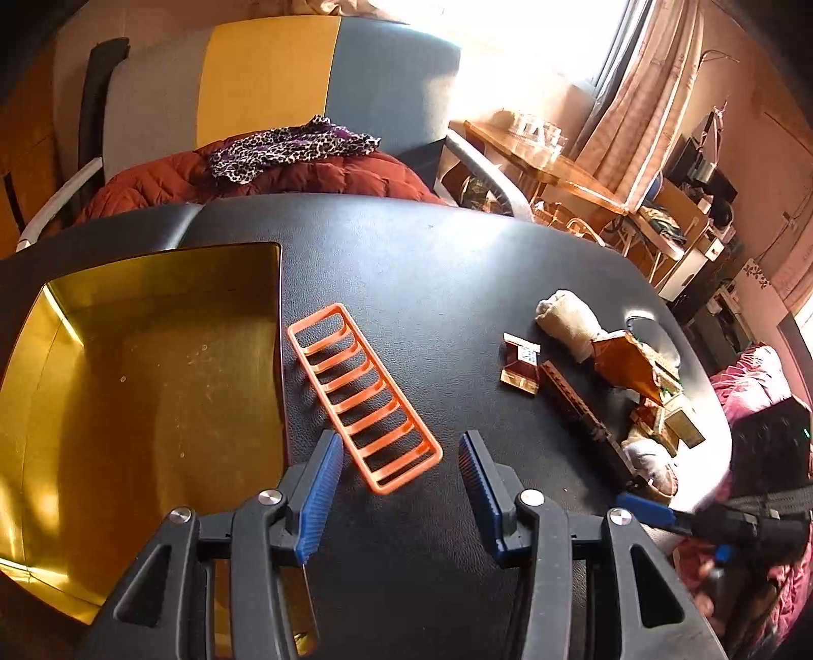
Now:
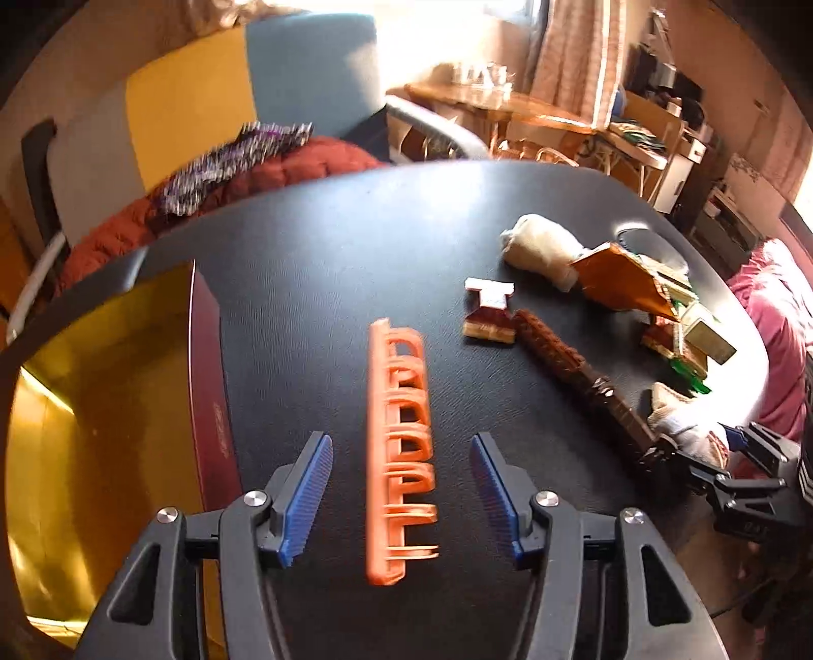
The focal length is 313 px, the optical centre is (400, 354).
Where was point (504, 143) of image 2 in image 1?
[540, 203]
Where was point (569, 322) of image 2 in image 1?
[577, 388]
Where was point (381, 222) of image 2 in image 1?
[439, 259]
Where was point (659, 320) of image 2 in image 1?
[647, 402]
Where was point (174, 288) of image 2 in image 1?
[246, 263]
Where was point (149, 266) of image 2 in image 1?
[198, 226]
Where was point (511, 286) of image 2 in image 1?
[538, 347]
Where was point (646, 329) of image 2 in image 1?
[635, 407]
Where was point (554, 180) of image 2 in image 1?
[585, 258]
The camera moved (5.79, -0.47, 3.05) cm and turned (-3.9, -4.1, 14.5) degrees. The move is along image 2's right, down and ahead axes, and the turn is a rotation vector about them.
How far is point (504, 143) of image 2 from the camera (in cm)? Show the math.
In image 1: (540, 203)
Lens distortion: too large to triangulate
Estimated depth: about 86.9 cm
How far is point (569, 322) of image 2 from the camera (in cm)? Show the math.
In image 1: (577, 388)
Lens distortion: too large to triangulate
Estimated depth: about 24.0 cm
